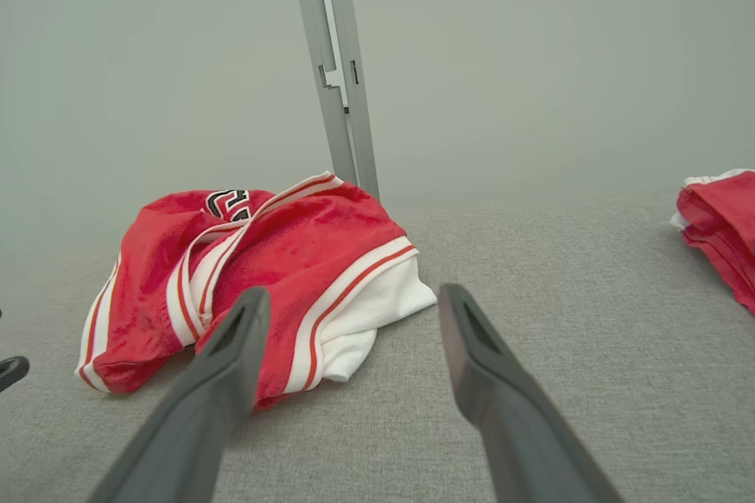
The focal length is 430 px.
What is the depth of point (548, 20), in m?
0.595
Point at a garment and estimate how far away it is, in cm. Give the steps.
Location: (270, 257)
Edge pixels: (85, 319), (418, 273)
Apparent span = √((418 - 85)² + (319 - 273)²) = 336 px
Physical span ≈ 23.4 cm
Distance from the camera = focal length · physical span / apparent span = 430 · 23.4 / 336 = 29.9 cm
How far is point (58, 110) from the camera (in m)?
0.809
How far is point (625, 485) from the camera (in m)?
0.185
